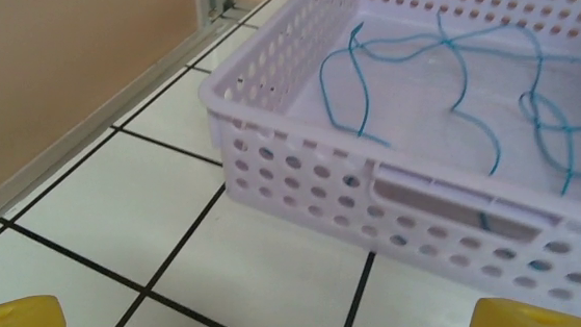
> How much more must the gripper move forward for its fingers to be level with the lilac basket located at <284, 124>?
0.107m
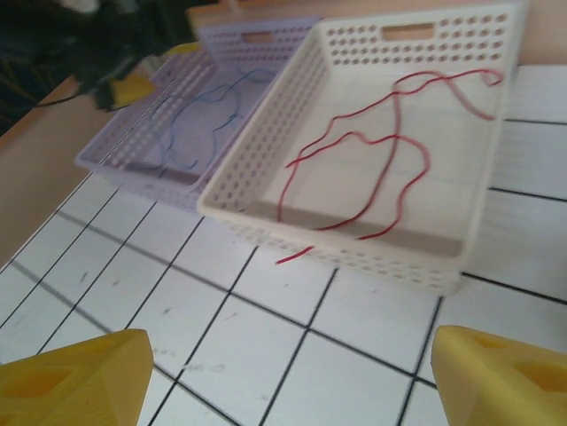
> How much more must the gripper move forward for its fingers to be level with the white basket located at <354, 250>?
0.169m
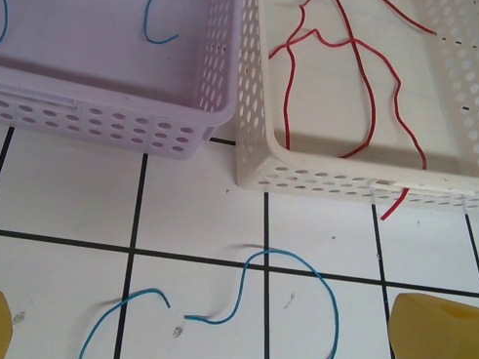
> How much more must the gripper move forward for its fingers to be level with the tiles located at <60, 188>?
0.168m
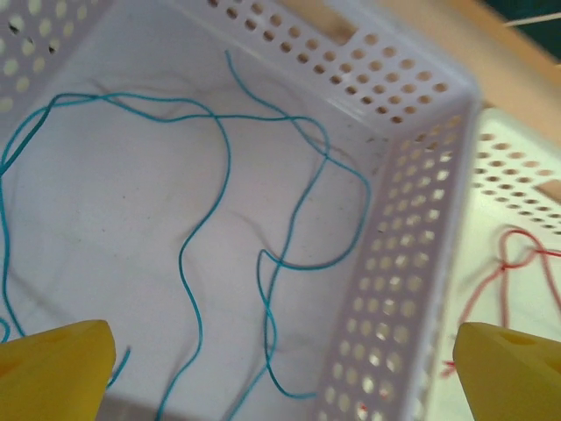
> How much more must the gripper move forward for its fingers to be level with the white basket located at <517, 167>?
0.175m
